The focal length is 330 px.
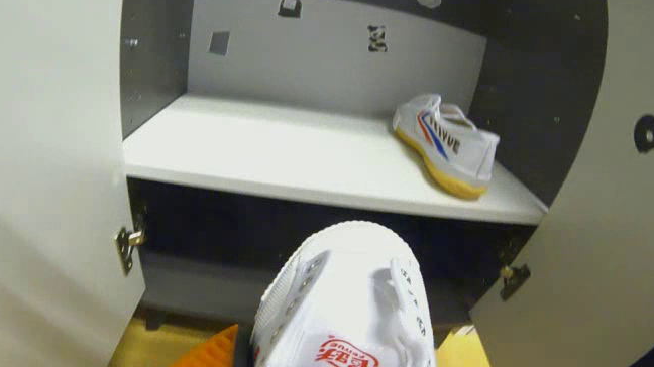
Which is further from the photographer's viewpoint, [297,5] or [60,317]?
[297,5]

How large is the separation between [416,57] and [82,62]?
18.88 inches

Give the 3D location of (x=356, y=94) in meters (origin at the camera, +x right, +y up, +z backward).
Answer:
(0.054, 0.166, -0.517)

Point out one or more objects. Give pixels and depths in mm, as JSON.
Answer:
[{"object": "cabinet shelf", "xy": [274, 159], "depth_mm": 315}]

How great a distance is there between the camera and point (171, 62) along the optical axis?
0.37 m

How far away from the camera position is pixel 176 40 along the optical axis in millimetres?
370

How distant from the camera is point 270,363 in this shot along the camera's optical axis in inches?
3.64

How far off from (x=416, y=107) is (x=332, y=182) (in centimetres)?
19.3

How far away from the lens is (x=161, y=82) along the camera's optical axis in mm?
356

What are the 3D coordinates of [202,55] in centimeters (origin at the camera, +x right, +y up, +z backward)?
(-18.9, 23.3, -44.8)

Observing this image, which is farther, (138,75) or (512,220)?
(512,220)

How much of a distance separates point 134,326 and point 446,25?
74.6 cm

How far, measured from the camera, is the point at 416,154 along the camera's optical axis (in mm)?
408

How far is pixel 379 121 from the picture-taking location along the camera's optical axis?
0.52 m

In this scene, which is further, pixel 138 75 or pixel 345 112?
pixel 345 112

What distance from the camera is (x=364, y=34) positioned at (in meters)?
0.46

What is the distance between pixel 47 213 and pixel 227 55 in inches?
15.73

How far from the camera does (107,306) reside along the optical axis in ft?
0.79
